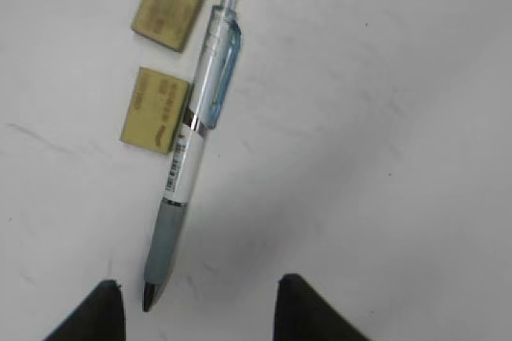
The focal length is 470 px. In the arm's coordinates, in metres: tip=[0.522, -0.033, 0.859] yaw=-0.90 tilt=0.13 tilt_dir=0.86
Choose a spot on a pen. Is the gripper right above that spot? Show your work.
Pen: at (222, 40)
Spot straight below the gripper: (203, 211)
Gap right in the image ≈ 0.008 m
Gap up in the image ≈ 0.071 m
Image right, in the arm's axes = (cos(yaw), sin(yaw)) = (cos(-0.90), sin(-0.90)) = (0.622, -0.783)
Image up, in the arm's axes = (-sin(yaw), cos(yaw)) = (0.783, 0.622)
Move = gap right · image right + gap up · image up = 0.008 · (0.622, -0.783) + 0.071 · (0.783, 0.622) = (0.061, 0.038) m
New position = tip + move = (0.522, -0.033) + (0.061, 0.038) = (0.583, 0.005) m
Length of the move = √(0.061² + 0.038²) = 0.072 m
Lined up (within 0.02 m)? 0.072 ≥ 0.02, so no
